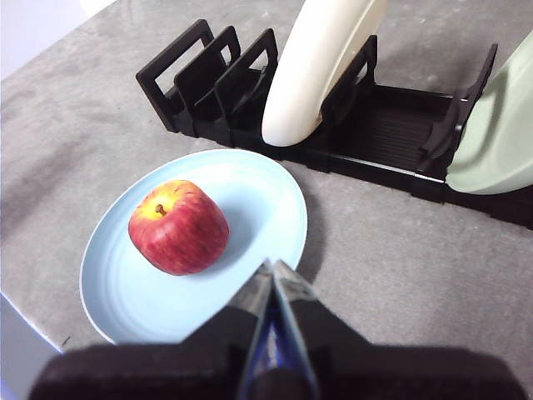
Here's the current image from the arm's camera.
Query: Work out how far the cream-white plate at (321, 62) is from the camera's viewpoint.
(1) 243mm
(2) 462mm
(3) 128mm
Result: 1
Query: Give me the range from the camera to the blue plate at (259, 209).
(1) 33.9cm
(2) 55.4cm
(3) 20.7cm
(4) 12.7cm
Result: 1
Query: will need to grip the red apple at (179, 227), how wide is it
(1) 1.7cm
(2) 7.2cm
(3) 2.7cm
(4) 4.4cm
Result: 2
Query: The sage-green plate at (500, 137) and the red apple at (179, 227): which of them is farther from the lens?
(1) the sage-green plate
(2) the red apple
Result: 1
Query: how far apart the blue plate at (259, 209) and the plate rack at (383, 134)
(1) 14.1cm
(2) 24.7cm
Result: 1
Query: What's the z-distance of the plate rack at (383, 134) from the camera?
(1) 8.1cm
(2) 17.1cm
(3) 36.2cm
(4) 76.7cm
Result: 3
